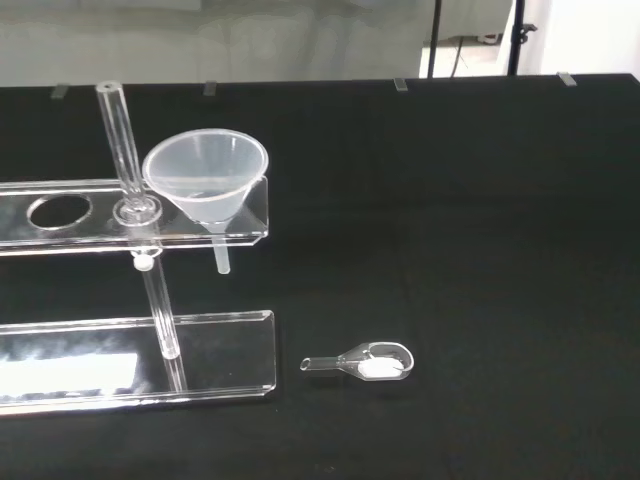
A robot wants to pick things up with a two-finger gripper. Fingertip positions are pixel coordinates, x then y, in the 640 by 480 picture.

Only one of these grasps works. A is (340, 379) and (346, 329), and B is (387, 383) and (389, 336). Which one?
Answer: B

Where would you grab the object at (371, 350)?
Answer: [[376, 376], [389, 338]]

